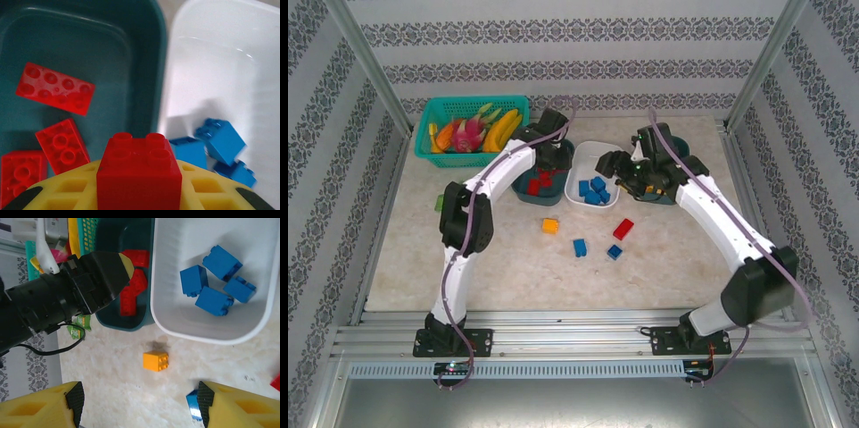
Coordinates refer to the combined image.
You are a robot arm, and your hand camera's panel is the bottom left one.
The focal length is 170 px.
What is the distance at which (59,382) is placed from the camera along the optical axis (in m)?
0.74

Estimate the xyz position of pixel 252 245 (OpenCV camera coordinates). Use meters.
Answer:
(0.157, -0.111, 0.237)

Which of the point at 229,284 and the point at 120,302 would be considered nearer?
the point at 229,284

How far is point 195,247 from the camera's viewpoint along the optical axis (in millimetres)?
292

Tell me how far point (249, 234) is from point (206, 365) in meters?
0.21

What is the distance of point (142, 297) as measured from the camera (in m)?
0.38

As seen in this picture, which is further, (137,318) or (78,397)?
(137,318)

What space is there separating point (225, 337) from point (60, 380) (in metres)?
0.73

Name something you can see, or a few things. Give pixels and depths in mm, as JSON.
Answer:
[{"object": "small green toy", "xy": [77, 329], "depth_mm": 551}, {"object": "orange lego", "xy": [156, 361], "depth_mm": 327}, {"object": "white container", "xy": [174, 316], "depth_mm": 298}]

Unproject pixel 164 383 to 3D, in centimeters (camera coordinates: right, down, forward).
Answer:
(5.0, 12.1, 35.6)

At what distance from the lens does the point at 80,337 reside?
1.809 ft

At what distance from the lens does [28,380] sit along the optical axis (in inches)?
25.90

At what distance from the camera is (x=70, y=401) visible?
77 millimetres

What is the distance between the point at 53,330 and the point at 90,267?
0.277ft

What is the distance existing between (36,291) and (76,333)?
0.40 meters

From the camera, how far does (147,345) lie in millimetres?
381

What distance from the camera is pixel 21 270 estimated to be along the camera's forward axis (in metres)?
0.69

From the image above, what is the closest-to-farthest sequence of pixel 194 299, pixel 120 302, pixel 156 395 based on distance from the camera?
pixel 194 299
pixel 156 395
pixel 120 302
